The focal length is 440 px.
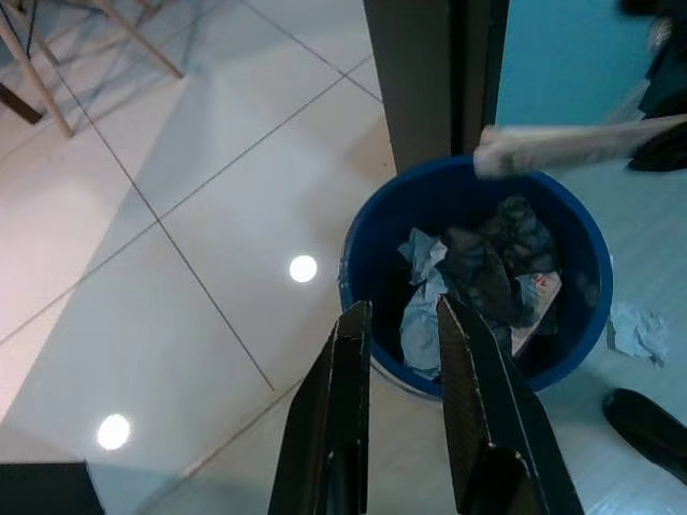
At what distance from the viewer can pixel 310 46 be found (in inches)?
45.50

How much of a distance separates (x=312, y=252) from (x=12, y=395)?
666mm

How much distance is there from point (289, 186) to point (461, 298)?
20.38 inches

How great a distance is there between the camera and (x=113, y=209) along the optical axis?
1.038 metres

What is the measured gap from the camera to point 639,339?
2.112 feet

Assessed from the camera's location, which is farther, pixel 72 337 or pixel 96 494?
pixel 72 337

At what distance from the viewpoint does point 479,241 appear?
0.548m

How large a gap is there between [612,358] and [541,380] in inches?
11.95

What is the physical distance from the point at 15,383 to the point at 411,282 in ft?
2.756

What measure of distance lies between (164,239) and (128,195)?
0.625 ft

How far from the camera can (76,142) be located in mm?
1191

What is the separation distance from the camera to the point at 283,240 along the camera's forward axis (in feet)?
2.917

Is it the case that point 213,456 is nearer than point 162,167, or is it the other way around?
point 213,456

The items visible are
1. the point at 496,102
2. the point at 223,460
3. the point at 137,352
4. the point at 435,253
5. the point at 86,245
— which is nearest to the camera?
the point at 496,102

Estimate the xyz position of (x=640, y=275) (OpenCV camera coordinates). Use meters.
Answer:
(0.461, 0.034, 0.689)

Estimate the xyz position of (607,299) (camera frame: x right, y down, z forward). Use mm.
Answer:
(253, 45, 428)

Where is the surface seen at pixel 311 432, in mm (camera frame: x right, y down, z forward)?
(-6, 28, 69)

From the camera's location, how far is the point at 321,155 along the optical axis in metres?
0.967

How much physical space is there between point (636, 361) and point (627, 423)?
96mm

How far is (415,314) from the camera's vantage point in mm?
556

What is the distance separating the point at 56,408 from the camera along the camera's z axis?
832 millimetres

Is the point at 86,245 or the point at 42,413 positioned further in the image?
the point at 86,245

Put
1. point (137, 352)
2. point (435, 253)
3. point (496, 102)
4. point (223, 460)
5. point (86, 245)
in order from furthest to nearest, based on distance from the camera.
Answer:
point (86, 245), point (137, 352), point (223, 460), point (435, 253), point (496, 102)
